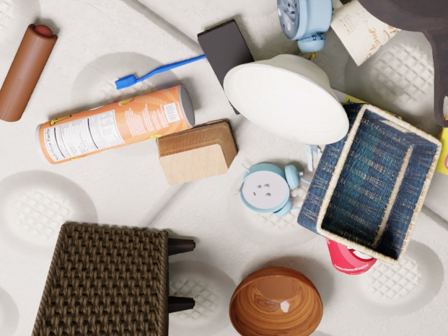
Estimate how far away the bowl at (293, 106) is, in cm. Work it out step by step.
Edges: (224, 76), (349, 127)
Physical size across the line of sight ≈ 17.9 cm
Size in the image = √((349 - 224)² + (127 - 76)²) = 135 px
Focal length ≈ 660 px
Depth = focal length · physical size / size in the image = 660 · 17.9 / 135 = 87.5 cm
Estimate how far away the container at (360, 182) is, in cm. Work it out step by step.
Edges: (393, 114), (342, 245)
Physical size across the line of sight ≈ 19.6 cm
Size in the image = √((393 - 342)² + (245 - 114)²) = 141 px
Depth = focal length · physical size / size in the image = 660 · 19.6 / 141 = 91.7 cm
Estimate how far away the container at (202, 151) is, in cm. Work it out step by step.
Edges: (160, 164), (236, 142)
Physical size across the line of sight ≈ 11.3 cm
Size in the image = √((236 - 160)² + (164 - 142)²) = 79 px
Depth = focal length · physical size / size in the image = 660 · 11.3 / 79 = 94.4 cm
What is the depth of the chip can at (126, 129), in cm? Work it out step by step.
Edges: (40, 146), (192, 104)
Physical size across the line of sight ≈ 22.1 cm
Size in the image = √((192 - 40)² + (146 - 104)²) = 158 px
Depth = focal length · physical size / size in the image = 660 · 22.1 / 158 = 92.3 cm
